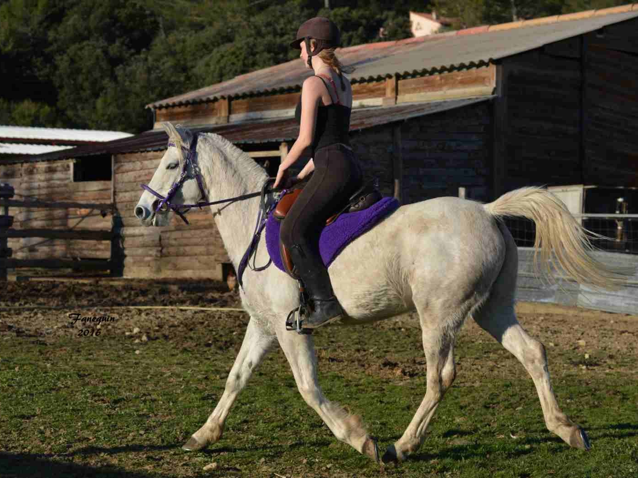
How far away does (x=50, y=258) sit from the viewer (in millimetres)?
23407

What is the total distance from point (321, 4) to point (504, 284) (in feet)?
249

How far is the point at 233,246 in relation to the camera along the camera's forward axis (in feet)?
21.7

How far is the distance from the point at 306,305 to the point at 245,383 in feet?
2.72

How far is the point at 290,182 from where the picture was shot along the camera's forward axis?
6490mm

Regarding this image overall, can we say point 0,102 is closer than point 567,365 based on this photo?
No

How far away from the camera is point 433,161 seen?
20108 mm

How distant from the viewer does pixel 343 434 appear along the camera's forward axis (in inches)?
230

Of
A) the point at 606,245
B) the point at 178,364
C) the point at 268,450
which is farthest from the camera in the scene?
the point at 606,245

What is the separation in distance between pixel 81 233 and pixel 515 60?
11371 mm

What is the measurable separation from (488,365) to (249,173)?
14.0 feet

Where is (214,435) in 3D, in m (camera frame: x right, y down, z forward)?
(-0.72, 1.37, 6.24)

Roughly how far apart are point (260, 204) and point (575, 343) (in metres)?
6.30

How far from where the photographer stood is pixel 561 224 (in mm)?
6172

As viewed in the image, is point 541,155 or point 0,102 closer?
point 541,155

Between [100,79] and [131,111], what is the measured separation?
27.0 ft

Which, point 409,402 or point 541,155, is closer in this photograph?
point 409,402

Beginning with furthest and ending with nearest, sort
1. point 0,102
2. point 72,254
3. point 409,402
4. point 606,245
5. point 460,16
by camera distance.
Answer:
point 460,16
point 0,102
point 72,254
point 606,245
point 409,402

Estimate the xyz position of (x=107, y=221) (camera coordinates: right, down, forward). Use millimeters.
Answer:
(-5674, -483, 24125)

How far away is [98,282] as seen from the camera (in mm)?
20226

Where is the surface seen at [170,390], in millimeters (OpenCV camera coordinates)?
(-1364, 1397, 8282)

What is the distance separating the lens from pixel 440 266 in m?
5.83

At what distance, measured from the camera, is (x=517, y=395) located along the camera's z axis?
8.20 m
